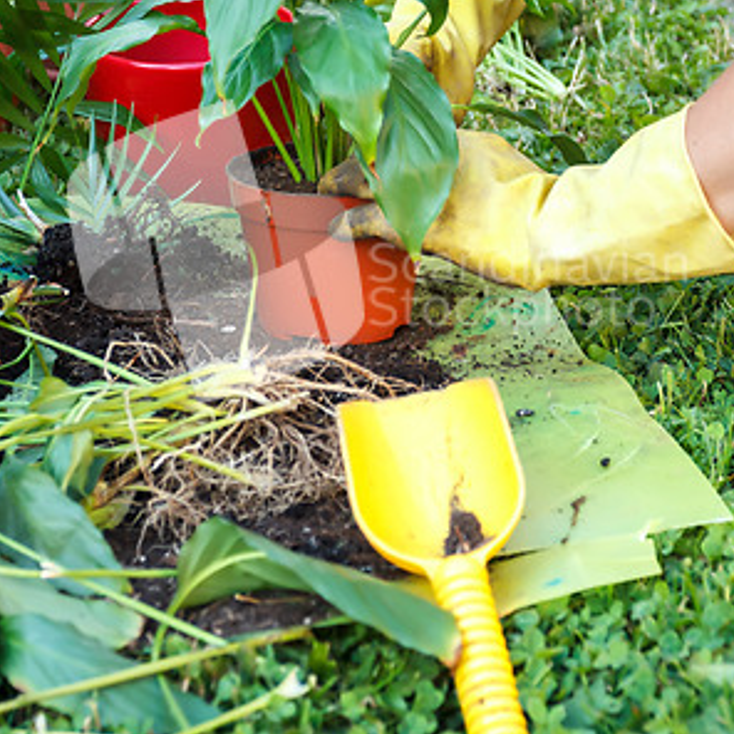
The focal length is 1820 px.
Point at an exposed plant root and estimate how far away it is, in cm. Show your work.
Position in the image: (261, 445)
Edge pixels: (145, 524), (370, 373)
Size in the image = sqrt((370 - 145)**2 + (524 - 373)**2) = 271 px
Actual size ~ 15.0 cm
Depth = focal length * actual size / size in the image = 1820 * 15.0 / 271 = 100.7 cm
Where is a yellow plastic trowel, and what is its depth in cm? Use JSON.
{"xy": [445, 521], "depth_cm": 95.5}
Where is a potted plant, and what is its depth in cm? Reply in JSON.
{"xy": [326, 88], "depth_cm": 93.6}
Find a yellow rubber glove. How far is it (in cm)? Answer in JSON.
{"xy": [574, 214], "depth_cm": 106.4}
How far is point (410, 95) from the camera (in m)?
1.00
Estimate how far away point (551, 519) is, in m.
0.99
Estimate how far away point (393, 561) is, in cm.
93.6
